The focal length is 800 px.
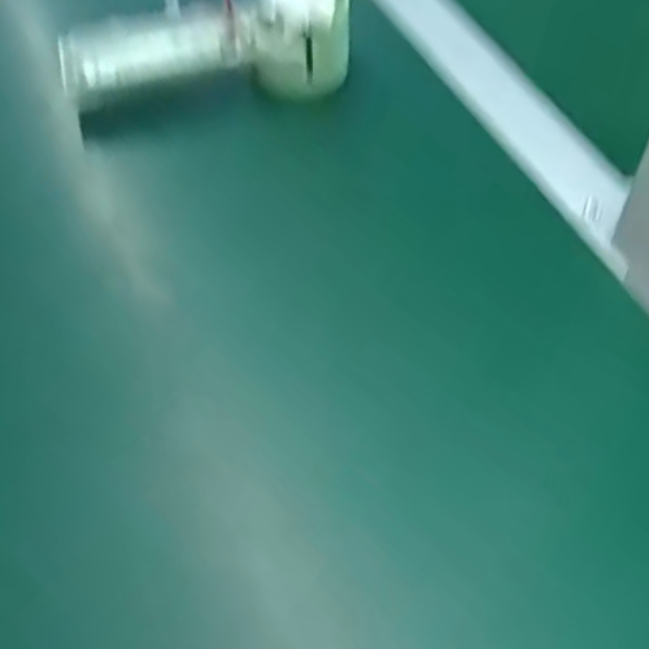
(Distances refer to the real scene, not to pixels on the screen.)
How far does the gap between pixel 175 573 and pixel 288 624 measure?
0.129 m

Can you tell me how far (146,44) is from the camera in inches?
19.11

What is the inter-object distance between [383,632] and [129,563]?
272 millimetres

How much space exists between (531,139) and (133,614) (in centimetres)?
44.1

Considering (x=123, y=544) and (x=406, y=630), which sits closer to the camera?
(x=123, y=544)

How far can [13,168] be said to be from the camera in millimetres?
466

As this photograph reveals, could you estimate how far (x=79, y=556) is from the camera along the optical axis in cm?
54.3

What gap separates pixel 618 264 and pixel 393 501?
1.215 feet

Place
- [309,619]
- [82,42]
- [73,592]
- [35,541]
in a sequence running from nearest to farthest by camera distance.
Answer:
[82,42] < [35,541] < [73,592] < [309,619]

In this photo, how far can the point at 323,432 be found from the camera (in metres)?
0.665

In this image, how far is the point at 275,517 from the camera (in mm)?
670

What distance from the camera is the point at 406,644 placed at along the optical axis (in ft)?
2.408

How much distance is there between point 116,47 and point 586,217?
0.945 feet

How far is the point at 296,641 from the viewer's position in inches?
27.47

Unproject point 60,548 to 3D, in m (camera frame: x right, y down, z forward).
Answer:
(-0.169, 0.143, 0.524)

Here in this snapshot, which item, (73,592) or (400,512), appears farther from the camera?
(400,512)

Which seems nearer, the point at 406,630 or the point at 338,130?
the point at 338,130

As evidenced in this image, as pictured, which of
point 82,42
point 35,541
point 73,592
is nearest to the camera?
point 82,42

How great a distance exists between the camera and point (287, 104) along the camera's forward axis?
1.610 feet

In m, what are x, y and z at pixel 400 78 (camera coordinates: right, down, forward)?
(0.048, -0.156, 0.502)

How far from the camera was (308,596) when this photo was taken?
0.701 m

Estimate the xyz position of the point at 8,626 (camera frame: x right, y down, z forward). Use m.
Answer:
(-0.205, 0.196, 0.534)

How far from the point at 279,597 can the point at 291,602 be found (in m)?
0.014
